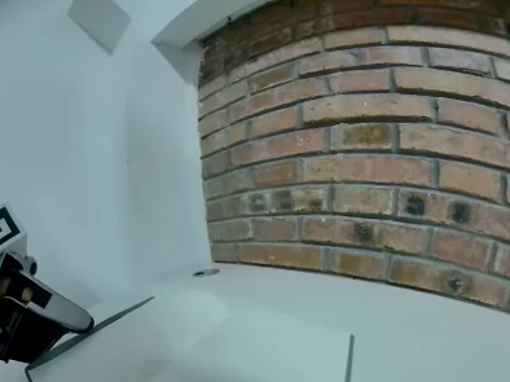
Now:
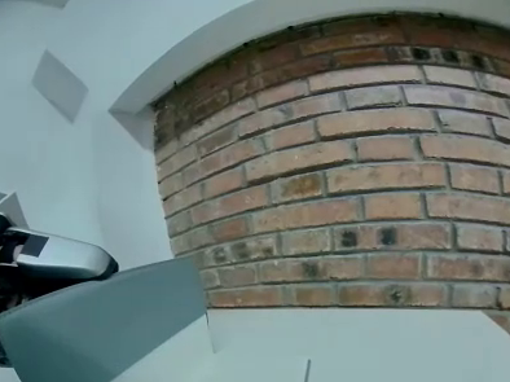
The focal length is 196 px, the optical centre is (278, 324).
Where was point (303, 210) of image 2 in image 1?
[366, 163]
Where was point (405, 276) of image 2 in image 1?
[470, 263]
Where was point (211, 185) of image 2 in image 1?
[259, 124]
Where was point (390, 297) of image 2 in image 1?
[448, 283]
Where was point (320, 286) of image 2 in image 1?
[370, 255]
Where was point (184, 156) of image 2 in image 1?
[232, 92]
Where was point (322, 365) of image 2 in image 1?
[374, 347]
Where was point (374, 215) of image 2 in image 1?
[449, 185]
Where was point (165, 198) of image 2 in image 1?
[203, 136]
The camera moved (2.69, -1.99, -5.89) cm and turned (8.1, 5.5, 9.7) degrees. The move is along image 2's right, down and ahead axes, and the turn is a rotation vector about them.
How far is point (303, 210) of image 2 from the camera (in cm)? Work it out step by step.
In image 1: (366, 163)
Lens distortion: too large to triangulate
Depth by eye ≈ 37.8 cm
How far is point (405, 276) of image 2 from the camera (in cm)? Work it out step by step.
In image 1: (470, 263)
Lens distortion: too large to triangulate
Depth by eye ≈ 35.3 cm
